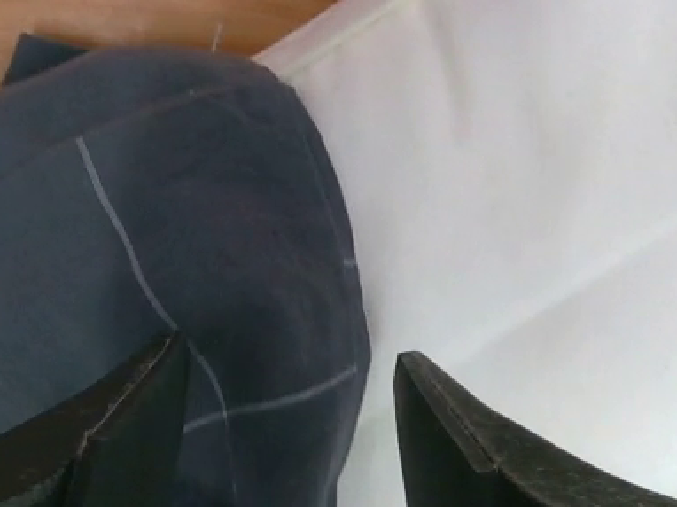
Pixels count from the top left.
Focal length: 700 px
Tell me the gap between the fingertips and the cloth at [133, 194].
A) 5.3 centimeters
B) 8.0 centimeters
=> A)
